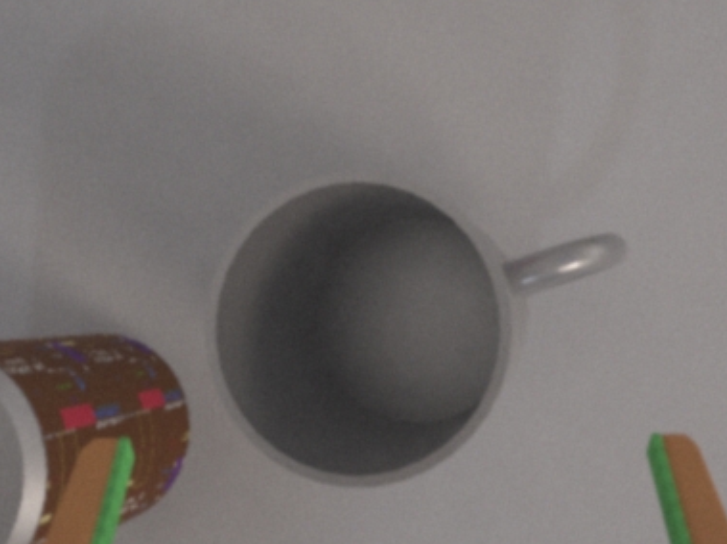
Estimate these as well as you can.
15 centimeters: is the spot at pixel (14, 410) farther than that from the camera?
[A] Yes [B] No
A
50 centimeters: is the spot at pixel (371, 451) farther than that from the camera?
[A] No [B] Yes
A
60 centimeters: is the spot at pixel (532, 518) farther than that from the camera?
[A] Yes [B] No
B
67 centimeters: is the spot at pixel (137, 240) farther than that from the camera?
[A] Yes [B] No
B
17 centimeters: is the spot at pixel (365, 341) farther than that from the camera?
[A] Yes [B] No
A
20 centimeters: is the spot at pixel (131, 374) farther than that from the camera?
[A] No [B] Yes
B
